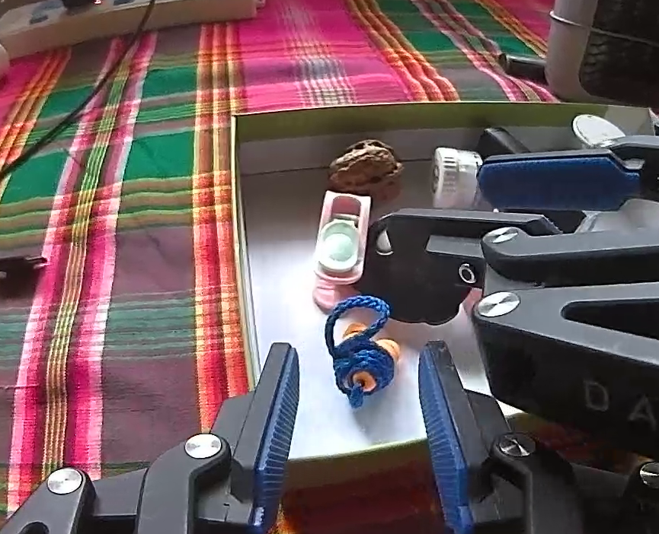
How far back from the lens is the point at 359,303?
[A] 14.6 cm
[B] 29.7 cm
A
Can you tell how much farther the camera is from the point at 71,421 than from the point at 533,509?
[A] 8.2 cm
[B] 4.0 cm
A
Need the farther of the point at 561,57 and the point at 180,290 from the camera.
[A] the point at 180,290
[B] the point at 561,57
B
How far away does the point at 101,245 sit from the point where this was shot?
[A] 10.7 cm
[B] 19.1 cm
B
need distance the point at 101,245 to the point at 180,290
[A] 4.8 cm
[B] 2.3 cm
A
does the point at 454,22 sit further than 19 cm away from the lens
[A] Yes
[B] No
A
